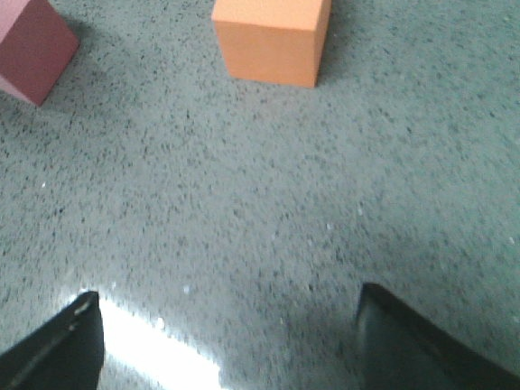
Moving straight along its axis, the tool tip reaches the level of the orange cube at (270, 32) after 0.17m.
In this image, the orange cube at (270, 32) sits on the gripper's right.
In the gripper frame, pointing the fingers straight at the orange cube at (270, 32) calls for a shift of 0.02m to the right and 0.07m up.
